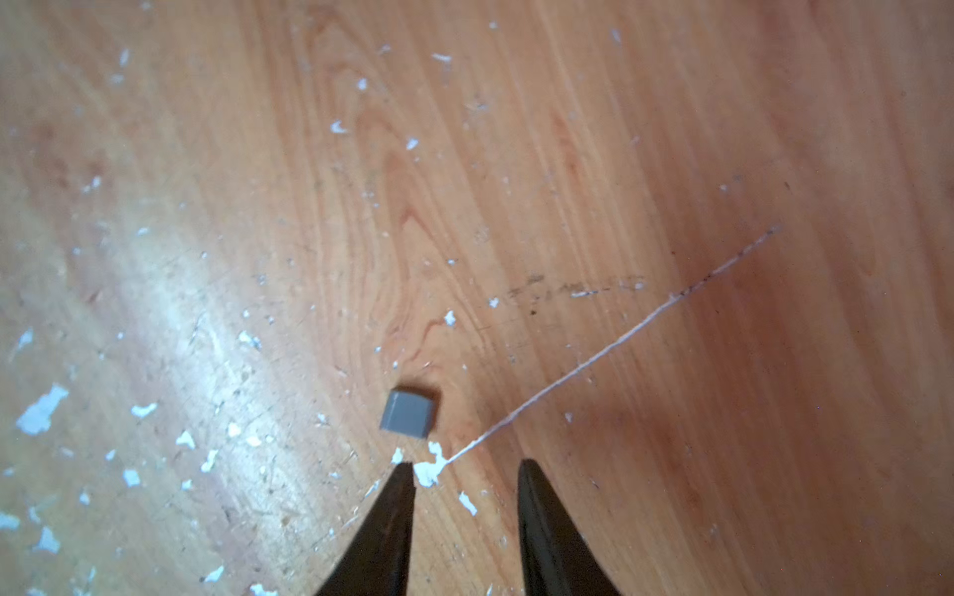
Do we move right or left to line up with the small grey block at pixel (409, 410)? left
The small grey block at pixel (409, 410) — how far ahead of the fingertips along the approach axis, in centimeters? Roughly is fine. 3 centimeters
